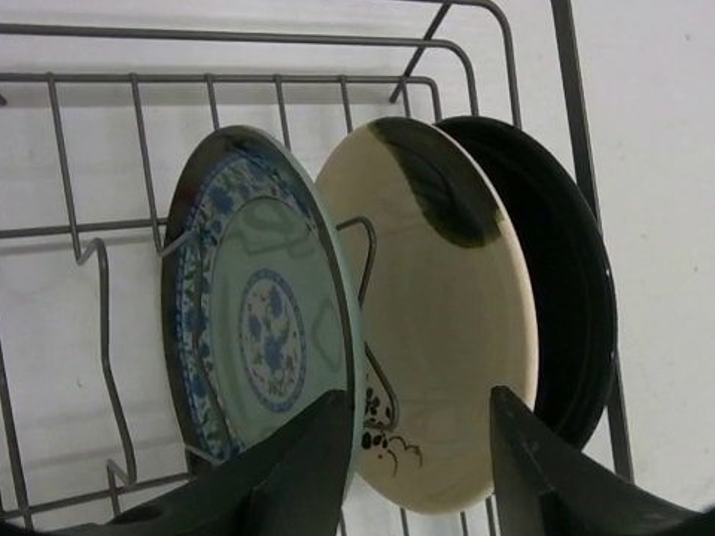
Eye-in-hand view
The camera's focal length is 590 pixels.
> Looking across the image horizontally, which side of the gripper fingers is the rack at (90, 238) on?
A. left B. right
A. left
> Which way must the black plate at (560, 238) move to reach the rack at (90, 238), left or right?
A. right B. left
B. left
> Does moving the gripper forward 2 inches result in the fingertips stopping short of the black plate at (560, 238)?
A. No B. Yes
B. Yes
